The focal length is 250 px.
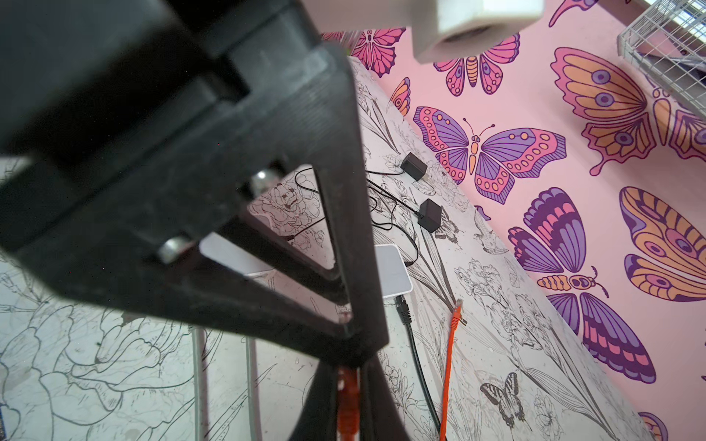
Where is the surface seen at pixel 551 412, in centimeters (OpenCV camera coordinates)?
(31.4, 28.3, 38.0)

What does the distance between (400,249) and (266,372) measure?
0.829 feet

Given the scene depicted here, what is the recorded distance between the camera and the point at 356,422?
0.075m

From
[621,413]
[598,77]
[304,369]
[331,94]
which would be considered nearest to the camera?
[331,94]

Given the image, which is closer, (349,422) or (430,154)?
(349,422)

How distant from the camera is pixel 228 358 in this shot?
22.6 cm

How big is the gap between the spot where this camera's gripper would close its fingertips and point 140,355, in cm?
20.5

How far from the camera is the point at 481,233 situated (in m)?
0.554

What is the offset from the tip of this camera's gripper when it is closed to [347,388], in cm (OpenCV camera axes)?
(0.1, 0.0, -1.8)

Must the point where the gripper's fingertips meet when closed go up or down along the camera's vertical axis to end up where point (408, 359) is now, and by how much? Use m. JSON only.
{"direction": "down", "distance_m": 0.119}

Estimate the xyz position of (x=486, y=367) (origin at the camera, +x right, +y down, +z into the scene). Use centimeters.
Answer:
(20.5, 20.9, 36.3)

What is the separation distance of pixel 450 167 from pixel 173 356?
0.636 m

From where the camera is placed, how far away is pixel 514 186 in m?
0.550

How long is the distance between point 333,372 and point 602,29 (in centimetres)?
64.1

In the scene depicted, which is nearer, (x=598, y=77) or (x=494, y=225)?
(x=598, y=77)

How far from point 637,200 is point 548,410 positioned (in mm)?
365

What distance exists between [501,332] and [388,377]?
250 millimetres

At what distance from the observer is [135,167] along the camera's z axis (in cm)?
4.0

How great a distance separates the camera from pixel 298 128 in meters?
0.046

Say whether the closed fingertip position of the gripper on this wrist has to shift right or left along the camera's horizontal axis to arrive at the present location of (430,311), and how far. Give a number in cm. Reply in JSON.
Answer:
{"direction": "right", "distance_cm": 12.5}

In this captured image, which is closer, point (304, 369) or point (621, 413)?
point (304, 369)

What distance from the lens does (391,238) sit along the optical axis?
40.8 cm

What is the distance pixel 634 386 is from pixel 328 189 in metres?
0.782

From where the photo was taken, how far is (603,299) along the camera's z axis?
489 mm

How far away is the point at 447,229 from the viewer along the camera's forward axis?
1.641 ft

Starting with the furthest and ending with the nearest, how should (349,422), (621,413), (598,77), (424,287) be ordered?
(621,413) > (598,77) > (424,287) > (349,422)

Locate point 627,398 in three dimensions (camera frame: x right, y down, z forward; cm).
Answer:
(55.7, 34.2, 49.3)
